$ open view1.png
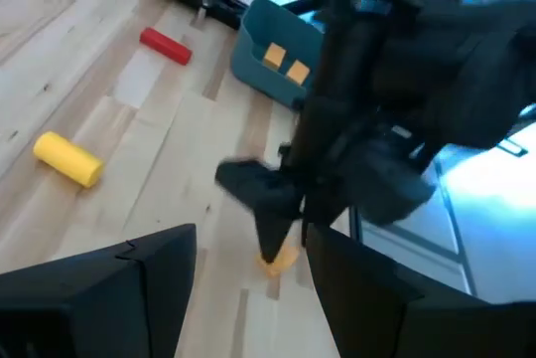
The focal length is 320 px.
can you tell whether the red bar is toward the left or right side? left
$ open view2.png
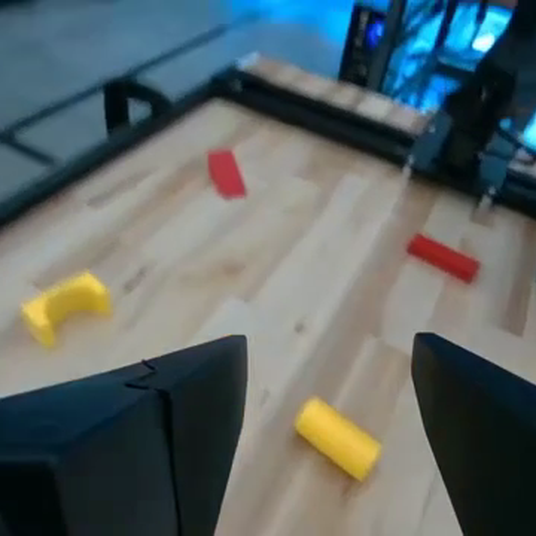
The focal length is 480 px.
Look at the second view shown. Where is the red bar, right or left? right
